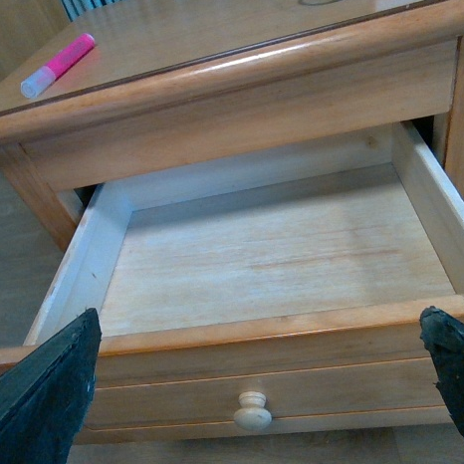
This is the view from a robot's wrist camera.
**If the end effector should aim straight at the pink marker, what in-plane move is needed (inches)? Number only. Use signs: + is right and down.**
-6.4, -0.7

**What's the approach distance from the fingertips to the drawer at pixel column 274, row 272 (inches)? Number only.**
9.6

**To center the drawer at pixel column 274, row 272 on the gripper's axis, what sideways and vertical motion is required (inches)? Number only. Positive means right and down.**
1.7, 6.4

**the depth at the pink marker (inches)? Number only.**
14.6

